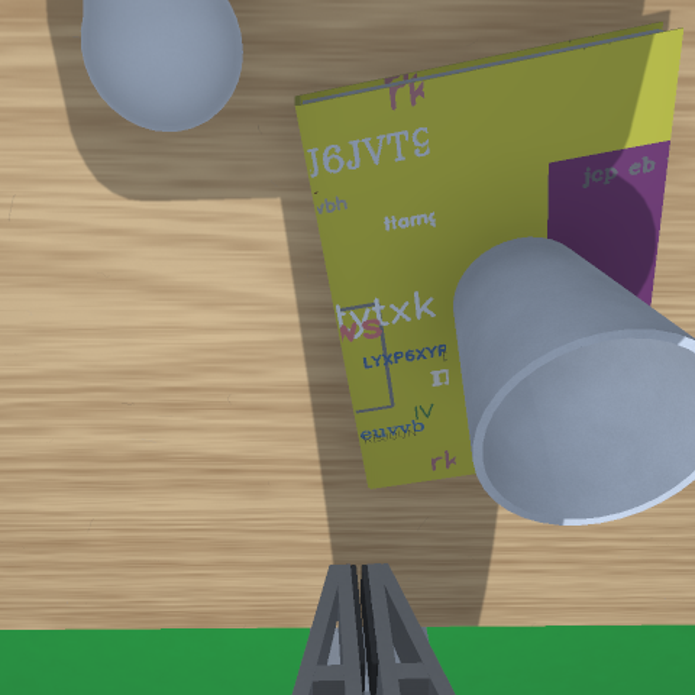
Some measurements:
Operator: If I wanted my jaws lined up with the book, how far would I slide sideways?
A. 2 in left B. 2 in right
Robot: B.
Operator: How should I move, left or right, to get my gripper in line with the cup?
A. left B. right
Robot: B.
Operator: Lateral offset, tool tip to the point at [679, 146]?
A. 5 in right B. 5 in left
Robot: A.
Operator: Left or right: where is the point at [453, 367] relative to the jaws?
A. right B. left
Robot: A.
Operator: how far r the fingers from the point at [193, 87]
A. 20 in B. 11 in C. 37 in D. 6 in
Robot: D.
